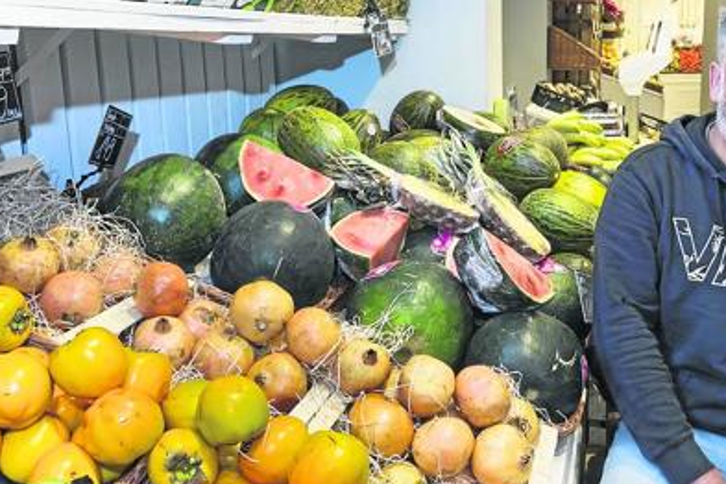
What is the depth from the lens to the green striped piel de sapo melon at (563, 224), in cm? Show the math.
Edge pixels: (520, 209), (598, 209)
Actual size parallel to the image plane ≈ 21.7 cm
Size in pixels = 598 - 520 = 78 px
Focal length ≈ 770 px
Distance from the camera = focal length × actual size / size in pixels = 770 × 21.7 / 78 = 214.2 cm
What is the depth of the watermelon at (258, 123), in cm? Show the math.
Edge pixels: (239, 125), (278, 137)
Actual size parallel to the image plane ≈ 12.2 cm
Size in pixels = √((278 - 239)² + (137 - 125)²) = 41 px
Distance from the camera = focal length × actual size / size in pixels = 770 × 12.2 / 41 = 229.1 cm
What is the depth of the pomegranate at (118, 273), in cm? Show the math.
Edge pixels: (92, 271), (141, 271)
Actual size parallel to the image plane ≈ 9.0 cm
Size in pixels = 141 - 92 = 49 px
Distance from the camera = focal length × actual size / size in pixels = 770 × 9.0 / 49 = 141.4 cm
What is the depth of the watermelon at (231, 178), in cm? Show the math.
Edge pixels: (218, 183), (278, 148)
Actual size parallel to the image plane ≈ 17.6 cm
Size in pixels = √((278 - 218)² + (183 - 148)²) = 69 px
Distance from the camera = focal length × actual size / size in pixels = 770 × 17.6 / 69 = 196.4 cm
